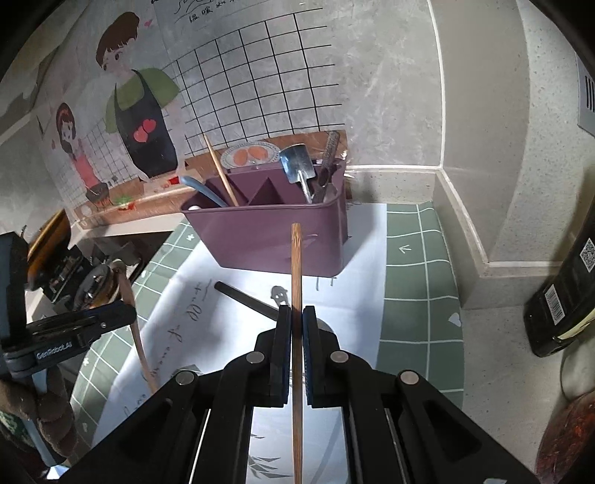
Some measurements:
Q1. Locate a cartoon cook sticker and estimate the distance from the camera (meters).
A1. (138, 112), 0.316 meters

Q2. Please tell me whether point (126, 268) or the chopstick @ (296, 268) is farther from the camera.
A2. point (126, 268)

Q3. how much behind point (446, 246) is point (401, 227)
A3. 0.046 meters

